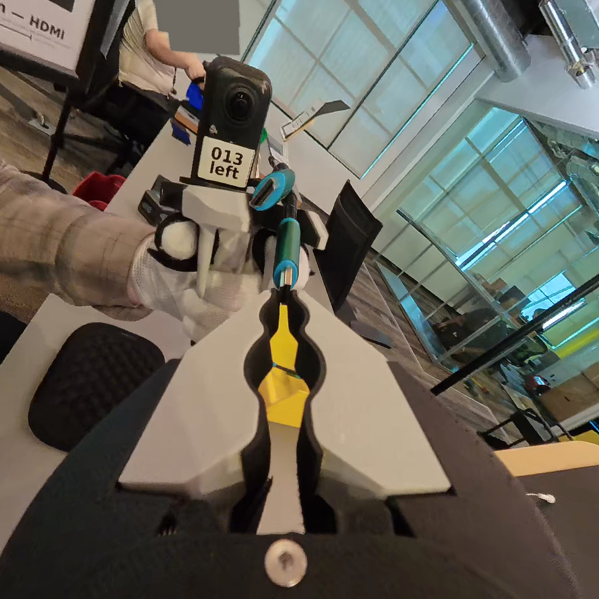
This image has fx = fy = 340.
Query: Pixel (454, 365) vs pixel (209, 142): is the first one farther from the camera? True or false?
Result: True
Query: the camera and pixel (216, 260) less than 500 mm apart? True or false?
Result: True
Query: i need the depth for pixel (423, 72)
(in millimetres) Number only.
Result: 4879
Query: From where this photo was taken, how far away is pixel (294, 82), in millimetres? Number only.
Result: 4686
Query: Tell me if pixel (6, 335) is farther away than pixel (186, 275). True or false?
Result: True
